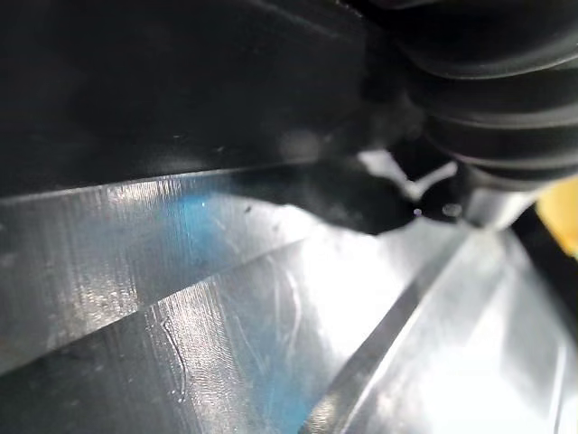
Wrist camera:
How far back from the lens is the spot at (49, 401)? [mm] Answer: 44 mm.
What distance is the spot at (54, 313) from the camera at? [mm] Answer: 47 mm.
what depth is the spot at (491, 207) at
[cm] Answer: 8.1 cm.
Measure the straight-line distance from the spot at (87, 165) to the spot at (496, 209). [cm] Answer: 10.5 cm.
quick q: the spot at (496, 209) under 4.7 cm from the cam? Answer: Nope.
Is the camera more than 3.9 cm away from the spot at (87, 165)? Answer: Yep.
